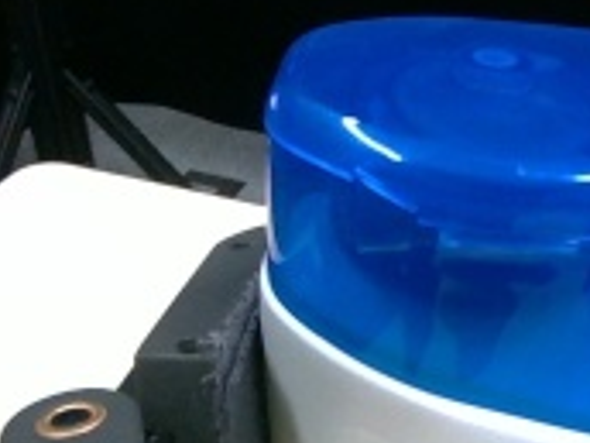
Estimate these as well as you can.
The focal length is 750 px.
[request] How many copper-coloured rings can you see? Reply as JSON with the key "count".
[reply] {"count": 1}
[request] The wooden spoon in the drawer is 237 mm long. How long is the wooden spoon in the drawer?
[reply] The wooden spoon in the drawer is 237 mm long.
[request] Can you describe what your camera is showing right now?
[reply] A white container with a translucent blue cap is right beside a dark gripper part, with a white surface and a dark background behind.
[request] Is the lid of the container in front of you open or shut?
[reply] Shut
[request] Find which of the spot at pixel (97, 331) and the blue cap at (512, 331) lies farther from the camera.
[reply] The spot at pixel (97, 331)
